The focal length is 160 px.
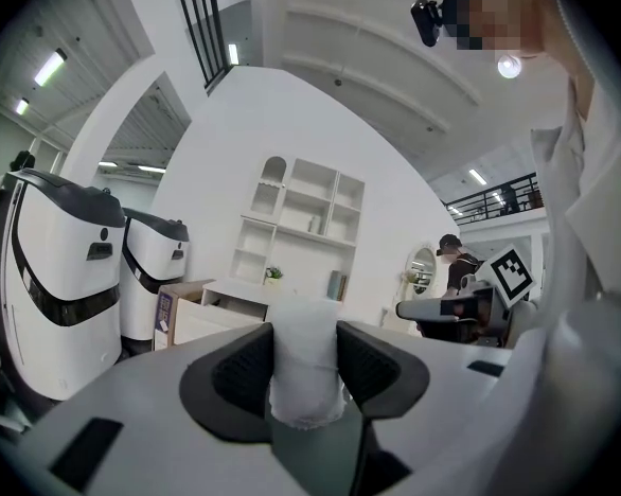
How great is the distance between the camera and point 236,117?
1.476 meters

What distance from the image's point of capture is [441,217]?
1942 millimetres

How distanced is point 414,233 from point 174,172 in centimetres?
289.0

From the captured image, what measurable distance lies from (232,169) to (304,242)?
105.7 centimetres

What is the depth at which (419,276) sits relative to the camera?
1723 mm

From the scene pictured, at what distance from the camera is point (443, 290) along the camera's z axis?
69.93 inches

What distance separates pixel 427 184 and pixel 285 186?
2051 millimetres

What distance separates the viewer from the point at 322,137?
164.0 centimetres

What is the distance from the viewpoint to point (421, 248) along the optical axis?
175.2cm

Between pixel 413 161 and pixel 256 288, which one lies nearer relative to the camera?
pixel 256 288

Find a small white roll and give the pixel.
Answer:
(304, 364)

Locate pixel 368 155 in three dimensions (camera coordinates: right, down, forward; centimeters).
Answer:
(71.4, -113.5, 174.2)

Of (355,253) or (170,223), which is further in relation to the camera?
(355,253)

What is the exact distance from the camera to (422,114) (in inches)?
131.33

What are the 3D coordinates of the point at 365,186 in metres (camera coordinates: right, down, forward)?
(0.515, -0.582, 1.409)

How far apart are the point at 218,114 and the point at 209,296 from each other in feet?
6.810

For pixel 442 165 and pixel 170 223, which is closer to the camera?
pixel 170 223

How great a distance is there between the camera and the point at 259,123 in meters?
1.514
